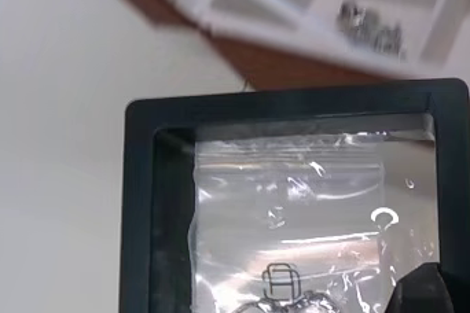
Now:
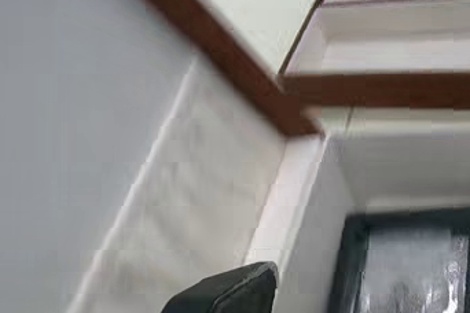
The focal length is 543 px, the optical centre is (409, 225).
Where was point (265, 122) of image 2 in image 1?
out of view
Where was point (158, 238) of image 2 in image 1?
out of view
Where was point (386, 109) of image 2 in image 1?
out of view
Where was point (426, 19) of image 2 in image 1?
out of view
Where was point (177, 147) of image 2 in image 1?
out of view
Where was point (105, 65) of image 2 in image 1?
out of view
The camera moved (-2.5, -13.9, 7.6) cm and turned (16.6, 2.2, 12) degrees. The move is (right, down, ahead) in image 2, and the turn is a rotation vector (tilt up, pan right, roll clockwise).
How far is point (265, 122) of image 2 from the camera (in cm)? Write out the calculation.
Match in image 1: out of view, so can't triangulate
Depth by eye ≈ 24.7 cm
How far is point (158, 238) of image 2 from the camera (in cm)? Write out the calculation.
Match in image 1: out of view, so can't triangulate
Depth by eye ≈ 19.5 cm
